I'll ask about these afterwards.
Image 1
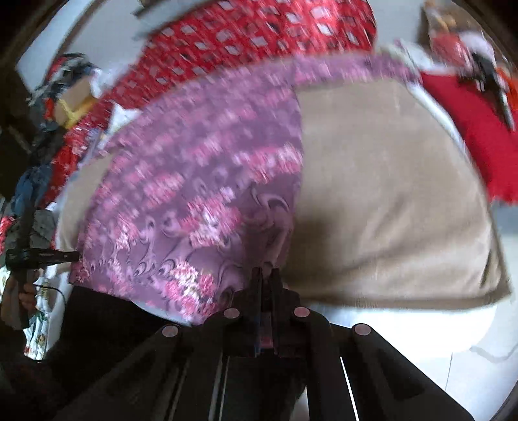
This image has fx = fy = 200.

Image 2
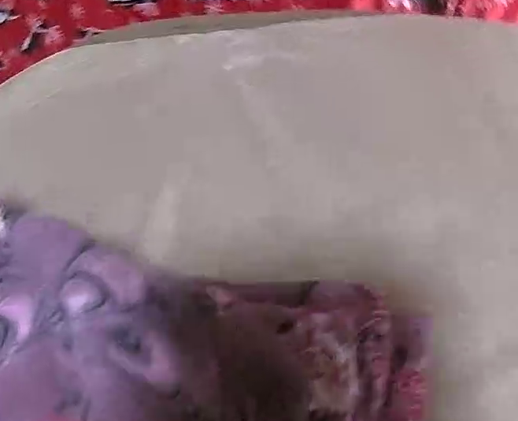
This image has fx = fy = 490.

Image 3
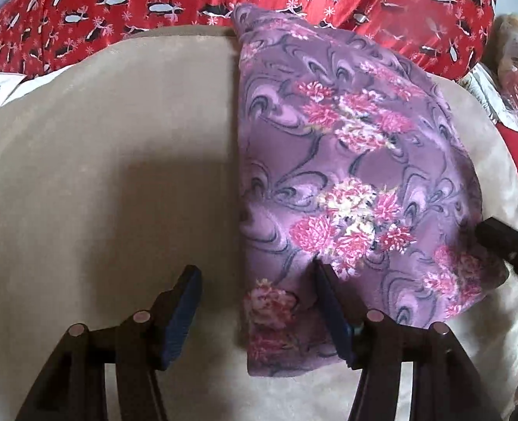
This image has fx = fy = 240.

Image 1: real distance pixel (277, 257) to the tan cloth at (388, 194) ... 12.0 centimeters.
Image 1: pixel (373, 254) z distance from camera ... 14.9 centimeters.
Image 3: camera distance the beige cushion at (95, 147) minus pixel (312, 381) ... 4.7 centimeters.
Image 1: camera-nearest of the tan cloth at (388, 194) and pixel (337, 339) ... Pixel (337, 339).
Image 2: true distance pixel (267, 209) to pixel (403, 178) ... 5.7 centimeters.
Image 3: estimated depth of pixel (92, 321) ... 10.7 centimeters.
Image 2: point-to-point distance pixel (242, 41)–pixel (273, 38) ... 2.3 centimeters.
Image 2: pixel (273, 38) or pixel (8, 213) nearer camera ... Pixel (8, 213).
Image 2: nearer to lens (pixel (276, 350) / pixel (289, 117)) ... Pixel (276, 350).
